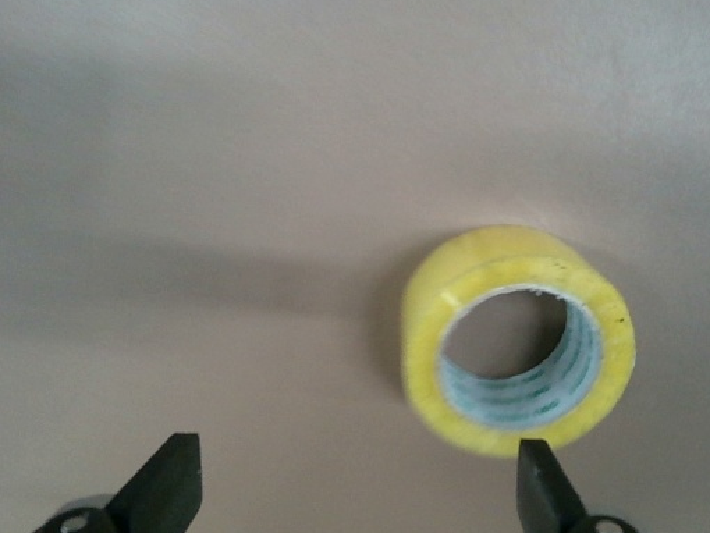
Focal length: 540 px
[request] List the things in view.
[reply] Roll of yellow tape, two black gripper fingers, plain greyish-beige surface
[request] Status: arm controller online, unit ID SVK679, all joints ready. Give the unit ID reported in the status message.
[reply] SVK679
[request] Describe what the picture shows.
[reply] A roll of yellow tape lies on a plain greyish-beige surface, with two black gripper fingers visible at the bottom edge.
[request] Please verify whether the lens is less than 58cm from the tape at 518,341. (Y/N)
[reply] Y.
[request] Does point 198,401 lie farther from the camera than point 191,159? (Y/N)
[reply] Y.
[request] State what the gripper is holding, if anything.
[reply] Nothing, its jaws are open
